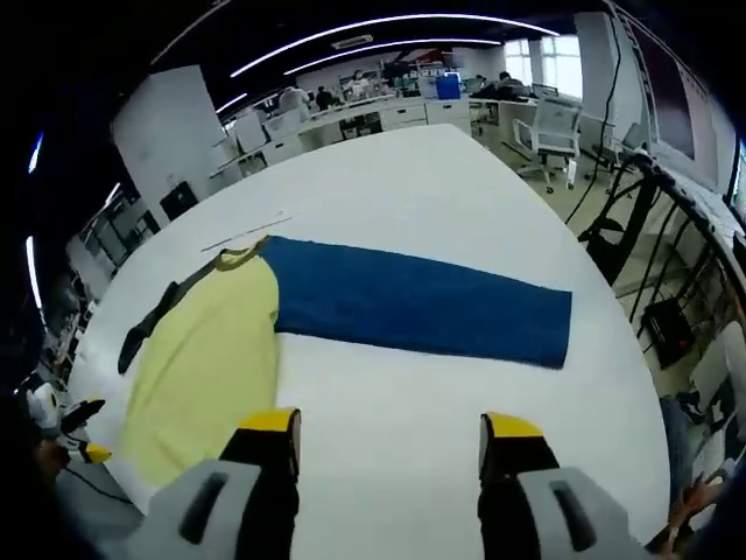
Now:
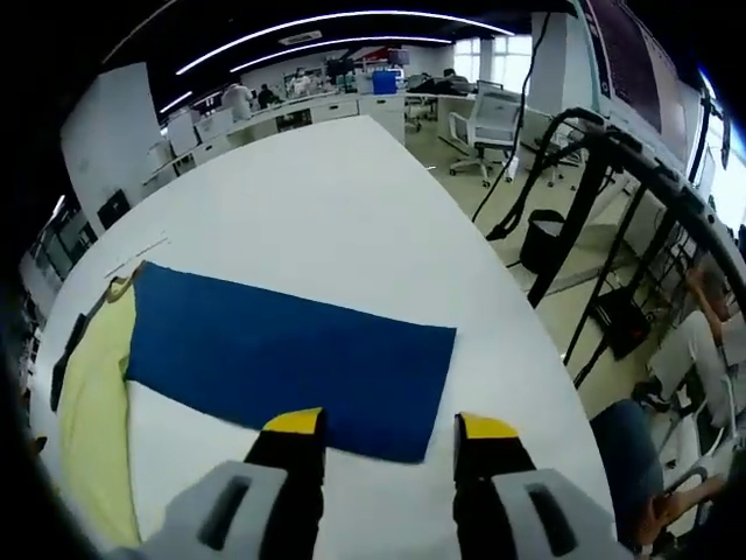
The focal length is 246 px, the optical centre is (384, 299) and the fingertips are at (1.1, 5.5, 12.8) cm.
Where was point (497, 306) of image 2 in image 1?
[585, 290]
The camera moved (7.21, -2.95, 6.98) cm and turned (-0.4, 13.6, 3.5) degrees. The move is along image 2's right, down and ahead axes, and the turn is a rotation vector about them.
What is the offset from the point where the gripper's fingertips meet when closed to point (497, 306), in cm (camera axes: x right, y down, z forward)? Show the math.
Same point in image 1: (585, 290)
Lens distortion: too large to triangulate
Depth by eye ≈ 18.2 cm
Right of the camera ≈ 9.0 cm
Down from the camera ≈ 0.5 cm
Offset = (right, down, depth) − fingertips = (9.0, 0.5, 18.2) − (1.1, 5.5, 12.8) = (7.9, -5.0, 5.4) cm
Between the fingers? no
